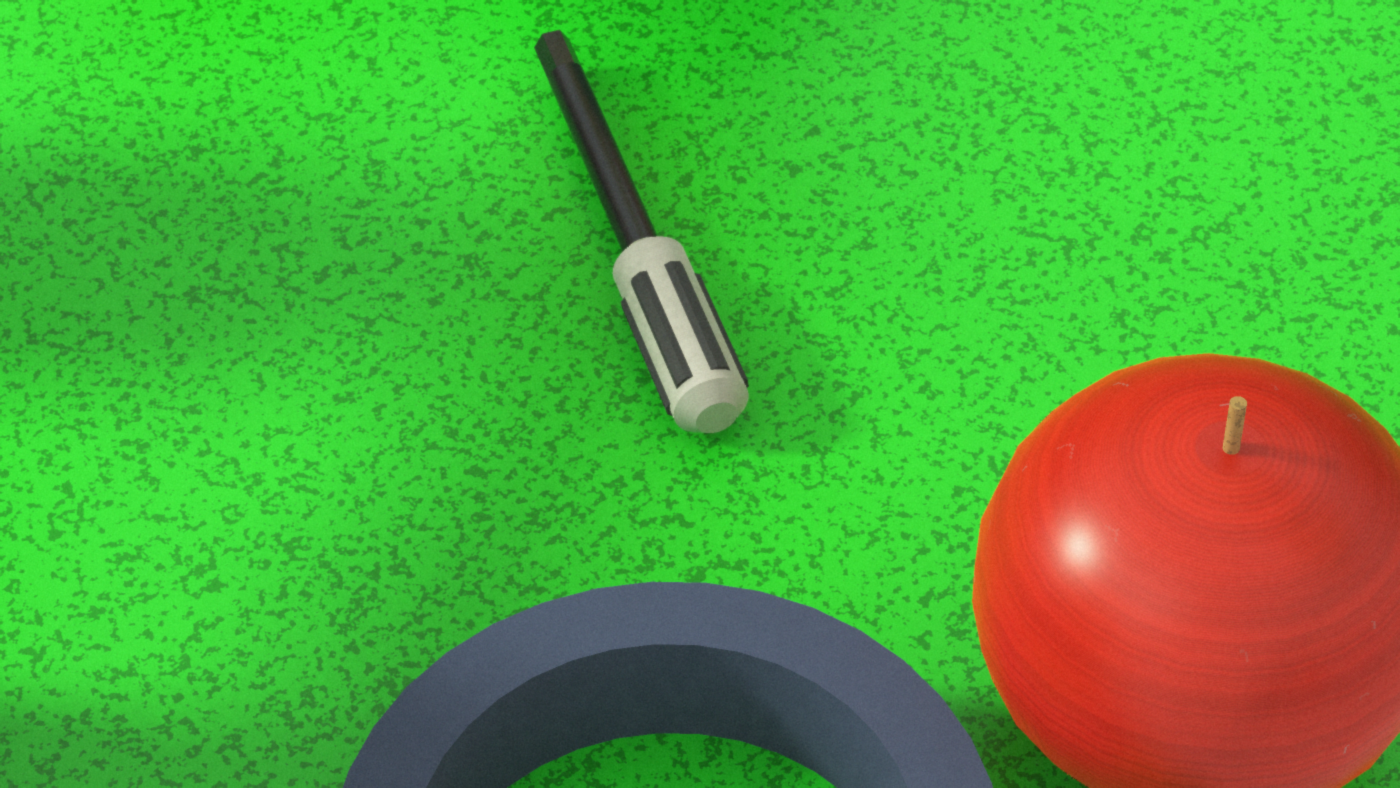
distance from camera to the screwdriver seen at (x=650, y=268) (inches):
23.4
the point at (x=1085, y=513) depth (inches):
19.5
the point at (x=1247, y=217) observed depth (inches):
24.3
the point at (x=357, y=252) observed depth (inches):
24.2
